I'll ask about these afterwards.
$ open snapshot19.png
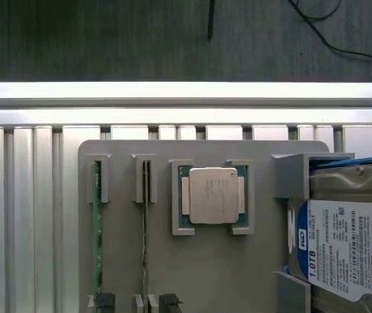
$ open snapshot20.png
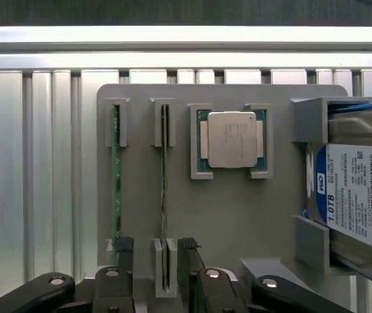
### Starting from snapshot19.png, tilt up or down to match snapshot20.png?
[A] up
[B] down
[B] down

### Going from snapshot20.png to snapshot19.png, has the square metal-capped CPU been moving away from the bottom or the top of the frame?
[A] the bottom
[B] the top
[B] the top

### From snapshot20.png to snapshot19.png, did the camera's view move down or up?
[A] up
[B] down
[A] up

